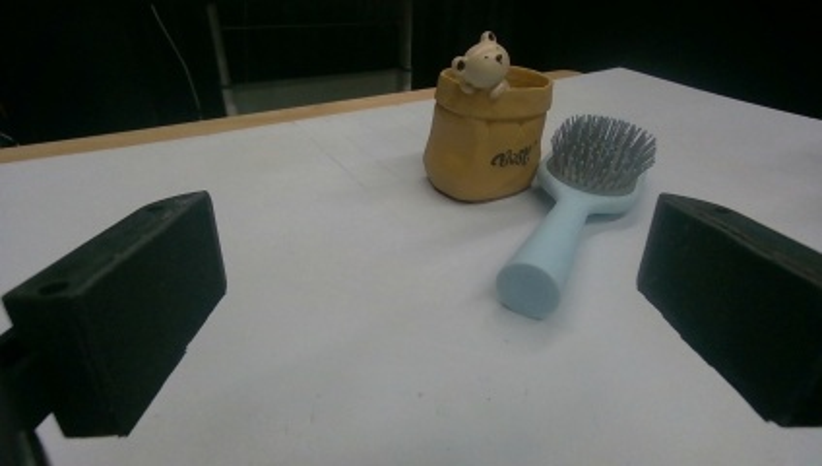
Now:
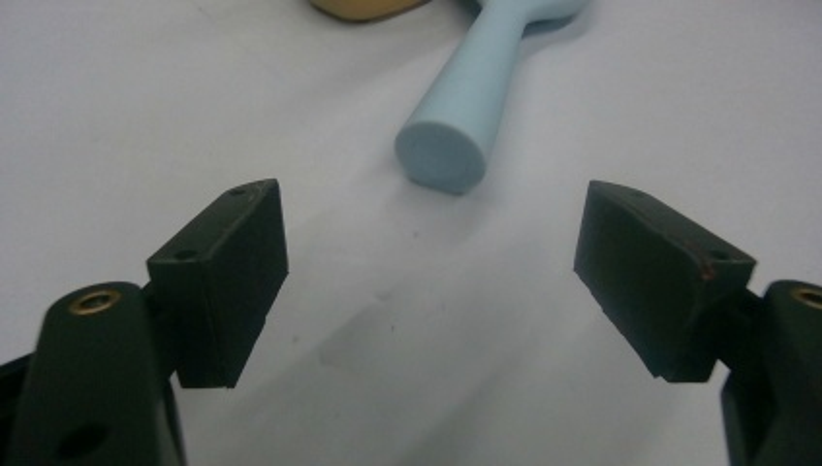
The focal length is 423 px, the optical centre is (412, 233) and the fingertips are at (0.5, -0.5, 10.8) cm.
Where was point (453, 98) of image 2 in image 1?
[539, 251]
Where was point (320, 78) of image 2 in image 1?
[439, 234]
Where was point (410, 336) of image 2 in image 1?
[502, 407]
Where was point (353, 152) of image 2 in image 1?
[462, 283]
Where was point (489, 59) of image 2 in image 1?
[563, 231]
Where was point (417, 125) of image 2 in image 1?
[514, 265]
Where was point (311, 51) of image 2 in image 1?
[433, 217]
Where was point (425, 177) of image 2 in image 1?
[514, 303]
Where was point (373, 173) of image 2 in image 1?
[475, 299]
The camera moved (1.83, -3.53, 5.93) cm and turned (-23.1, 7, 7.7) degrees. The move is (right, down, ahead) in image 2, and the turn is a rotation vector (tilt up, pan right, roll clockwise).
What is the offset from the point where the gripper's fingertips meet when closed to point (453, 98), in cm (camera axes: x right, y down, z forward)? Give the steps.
Match in image 1: (539, 251)
Lens distortion: small
With the camera's turn undone = (539, 251) rotated by (23.1, -7, -7.7) degrees = (480, 61)
Disparity in y = 61 − 98 = -37 px
Pixels from centre = 61 − 233 = -172 px
Depth = (focal length × move down − pixels from centre × move ahead) / disparity = (423 × (-3.53) − (-172) × 5.93) / (-37) = (-1493.19 − (-1019.96)) / (-37) = -473.23 / (-37) = 12.8 cm
Right of the camera = (x − centre x) × depth / focal length = (453 − 412) × 12.8 / 423 = 1.2 cm
Down from the camera = (y − centre y) × depth / focal length = (98 − 233) × 12.8 / 423 = -4.1 cm
Offset = (right, down, depth) − fingertips = (1.2, -4.1, 12.8) − (0.5, -0.5, 10.8) = (0.7, -3.6, 2.0) cm
Is that point where the fingertips would close? no
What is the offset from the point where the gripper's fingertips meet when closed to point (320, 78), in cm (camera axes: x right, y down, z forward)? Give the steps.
Match in image 1: (439, 234)
Lens distortion: small
With the camera's turn undone = (439, 234) rotated by (23.1, -7, -7.7) degrees = (374, 54)
Disparity in x = 374 − 320 = 54 px
Pixels from centre = 374 − 412 = -38 px
Depth = (focal length × move right − pixels from centre × move ahead) / disparity = (423 × 1.83 − (-38) × 5.93) / 54 = (774.09 − (-225.34)) / 54 = 999.43 / 54 = 18.5 cm
Right of the camera = (x − centre x) × depth / focal length = (320 − 412) × 18.5 / 423 = -4.0 cm
Down from the camera = (y − centre y) × depth / focal length = (78 − 233) × 18.5 / 423 = -6.8 cm
Offset = (right, down, depth) − fingertips = (-4.0, -6.8, 18.5) − (0.5, -0.5, 10.8) = (-4.5, -6.3, 7.7) cm
Is that point where the fingertips would close? no
